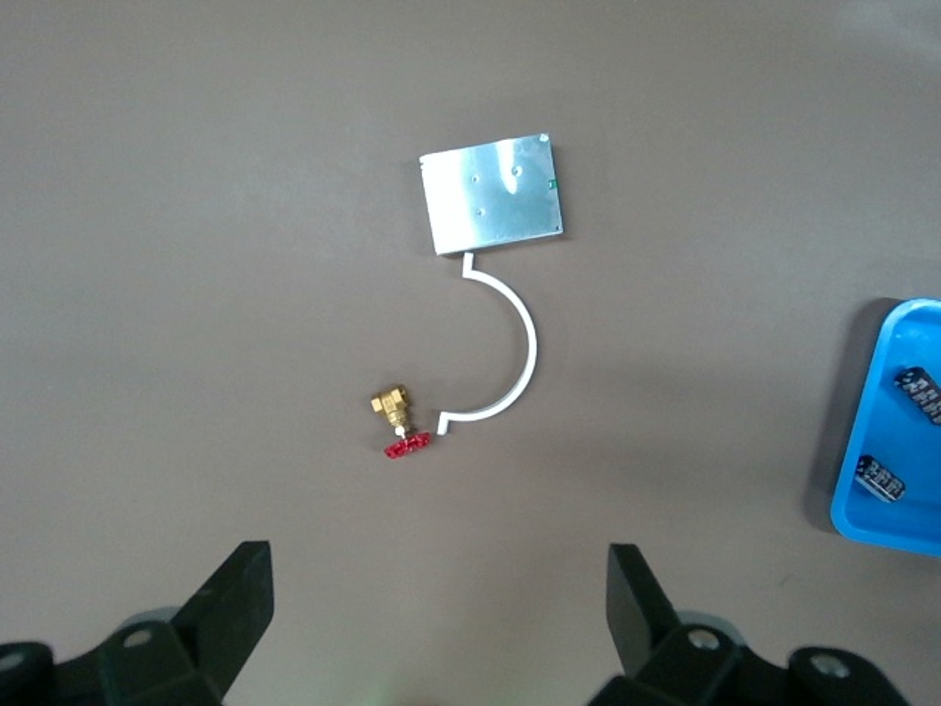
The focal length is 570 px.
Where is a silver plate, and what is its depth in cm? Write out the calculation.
Pixel: (491, 194)
Opposite edges: (428, 205), (556, 183)
Size in the image = sqrt((556 - 428)^2 + (205 - 183)^2) = 130 px
Actual size: about 12.9 cm
Depth = focal length * actual size / size in the image = 570 * 12.9 / 130 = 56.6 cm
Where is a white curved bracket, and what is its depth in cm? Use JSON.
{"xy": [468, 272], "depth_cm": 59.8}
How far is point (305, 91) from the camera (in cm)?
60.1
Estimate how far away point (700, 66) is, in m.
0.575
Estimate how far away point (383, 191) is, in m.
0.612
